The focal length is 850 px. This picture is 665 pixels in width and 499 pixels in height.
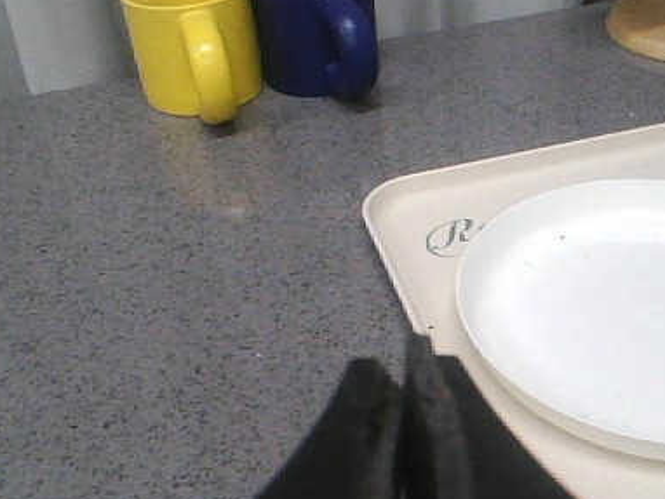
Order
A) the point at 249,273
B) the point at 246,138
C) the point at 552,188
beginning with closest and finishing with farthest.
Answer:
the point at 249,273, the point at 552,188, the point at 246,138

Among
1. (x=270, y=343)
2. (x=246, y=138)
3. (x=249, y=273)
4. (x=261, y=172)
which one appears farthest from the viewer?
(x=246, y=138)

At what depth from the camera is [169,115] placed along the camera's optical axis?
0.62 m

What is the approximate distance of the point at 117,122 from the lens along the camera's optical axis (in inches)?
24.18

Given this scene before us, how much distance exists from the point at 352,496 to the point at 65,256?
42.7cm

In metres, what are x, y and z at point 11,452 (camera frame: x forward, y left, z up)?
(0.370, 0.132, -0.084)

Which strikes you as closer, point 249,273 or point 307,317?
point 307,317

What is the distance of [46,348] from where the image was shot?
421mm

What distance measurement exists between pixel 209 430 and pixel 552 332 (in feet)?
0.52

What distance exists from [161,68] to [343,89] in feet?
0.41

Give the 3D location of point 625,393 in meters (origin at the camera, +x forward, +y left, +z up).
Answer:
(0.351, -0.122, -0.060)

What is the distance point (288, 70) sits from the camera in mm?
610

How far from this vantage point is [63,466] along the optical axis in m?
0.36

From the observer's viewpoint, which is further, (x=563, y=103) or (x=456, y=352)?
(x=563, y=103)

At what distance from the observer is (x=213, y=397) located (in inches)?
15.00

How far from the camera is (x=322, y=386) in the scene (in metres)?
0.38

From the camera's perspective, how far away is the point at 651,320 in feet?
1.26

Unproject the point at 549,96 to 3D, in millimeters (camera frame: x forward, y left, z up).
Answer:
(581, -150, 106)

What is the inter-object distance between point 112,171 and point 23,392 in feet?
0.64

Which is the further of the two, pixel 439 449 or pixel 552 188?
pixel 552 188

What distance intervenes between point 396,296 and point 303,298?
0.05m

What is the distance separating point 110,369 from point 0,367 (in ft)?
0.17

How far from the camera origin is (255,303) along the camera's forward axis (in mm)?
430
